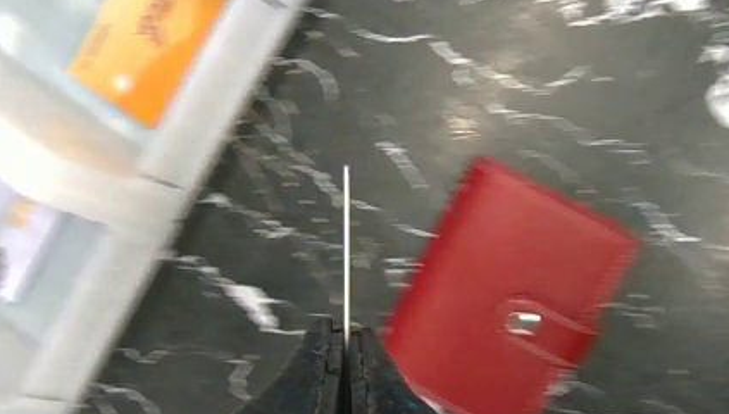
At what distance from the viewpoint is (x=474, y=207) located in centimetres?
31.6

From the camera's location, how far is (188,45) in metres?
0.351

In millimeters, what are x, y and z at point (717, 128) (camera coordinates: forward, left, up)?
(312, -147, 32)

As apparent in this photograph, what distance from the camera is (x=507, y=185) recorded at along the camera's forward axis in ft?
1.021

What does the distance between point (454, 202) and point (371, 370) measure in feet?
0.723

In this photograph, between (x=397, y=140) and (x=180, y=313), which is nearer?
(x=397, y=140)

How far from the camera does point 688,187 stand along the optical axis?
316mm

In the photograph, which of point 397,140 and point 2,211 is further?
point 2,211

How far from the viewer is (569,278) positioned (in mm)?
309

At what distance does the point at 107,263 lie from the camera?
1.075ft

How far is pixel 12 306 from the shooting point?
0.381m

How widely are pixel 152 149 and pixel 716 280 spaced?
246 millimetres

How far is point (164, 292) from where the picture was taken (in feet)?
1.216

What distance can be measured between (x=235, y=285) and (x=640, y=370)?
191 millimetres

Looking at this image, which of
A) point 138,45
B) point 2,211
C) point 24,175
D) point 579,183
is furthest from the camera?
point 2,211

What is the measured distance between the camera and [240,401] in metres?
0.367

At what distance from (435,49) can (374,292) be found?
11.3 cm

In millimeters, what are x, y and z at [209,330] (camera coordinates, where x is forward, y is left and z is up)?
(367, 77, -61)

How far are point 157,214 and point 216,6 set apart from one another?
100mm

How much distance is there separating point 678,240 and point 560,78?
86 millimetres

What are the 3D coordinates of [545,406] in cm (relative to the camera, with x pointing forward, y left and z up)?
(33.6, -8.2, -9.1)

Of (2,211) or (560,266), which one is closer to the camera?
(560,266)

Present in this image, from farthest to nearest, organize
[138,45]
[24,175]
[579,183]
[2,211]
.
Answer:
[2,211], [138,45], [579,183], [24,175]
